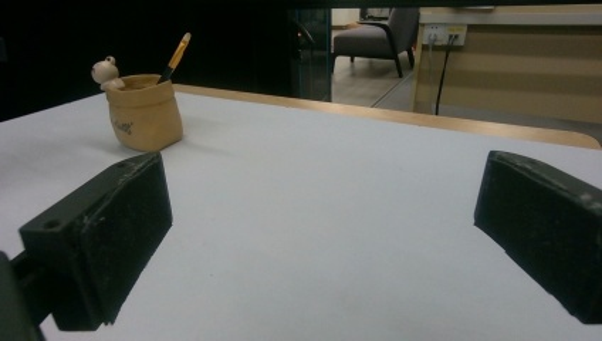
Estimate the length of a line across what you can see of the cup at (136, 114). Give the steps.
Physical span ≈ 7.8 cm
Edge pixels: (111, 121), (177, 104)
Span in the image = √((177 − 111)² + (121 − 104)²) = 68 px
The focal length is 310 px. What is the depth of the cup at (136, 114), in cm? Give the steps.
Distance = focal length × physical span ÷ span in the image = 310 × 7.8 ÷ 68 = 35.6 cm
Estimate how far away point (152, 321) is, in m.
0.179
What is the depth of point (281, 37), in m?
1.480
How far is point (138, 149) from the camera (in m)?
0.373
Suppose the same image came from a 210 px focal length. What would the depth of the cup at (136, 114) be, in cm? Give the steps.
Distance = focal length × physical span ÷ span in the image = 210 × 7.8 ÷ 68 = 24.1 cm
